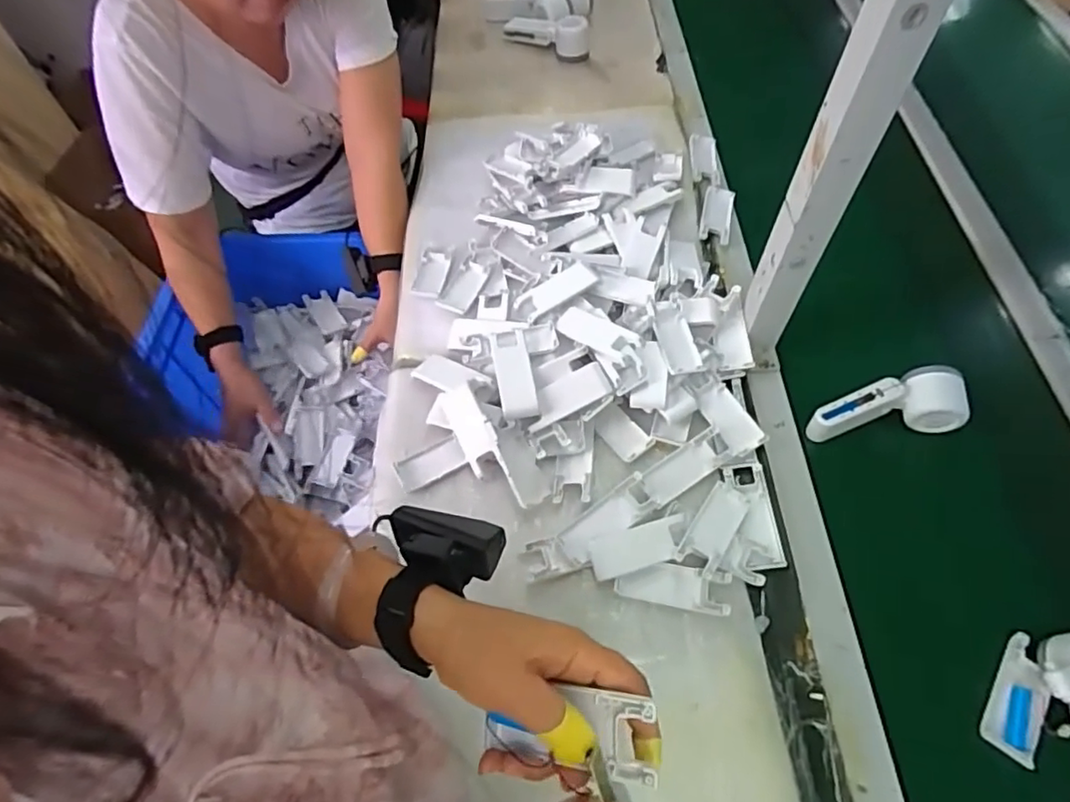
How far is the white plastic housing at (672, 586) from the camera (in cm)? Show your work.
Edges: (614, 584), (730, 605)
Physical size ≈ 11.2 cm
Apparent size = sqrt((730 - 614)^2 + (605 - 584)^2) = 118 px
Focal length ≈ 600 px
Depth = focal length * physical size / apparent size = 600 * 11.2 / 118 = 56.9 cm
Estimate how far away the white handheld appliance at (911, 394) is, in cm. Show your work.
Edges: (807, 423), (970, 410)
Physical size ≈ 17.3 cm
Apparent size = sqrt((970 - 807)^2 + (423 - 410)^2) = 164 px
Depth = focal length * physical size / apparent size = 600 * 17.3 / 164 = 63.3 cm
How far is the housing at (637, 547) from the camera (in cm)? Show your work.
Edges: (589, 556), (685, 527)
Physical size ≈ 9.6 cm
Apparent size = sqrt((685 - 589)^2 + (556 - 527)^2) = 100 px
Depth = focal length * physical size / apparent size = 600 * 9.6 / 100 = 57.6 cm
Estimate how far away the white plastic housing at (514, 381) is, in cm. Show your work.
Edges: (504, 331), (522, 419)
Physical size ≈ 9.6 cm
Apparent size = sqrt((522 - 504)^2 + (419 - 331)^2) = 90 px
Depth = focal length * physical size / apparent size = 600 * 9.6 / 90 = 64.0 cm
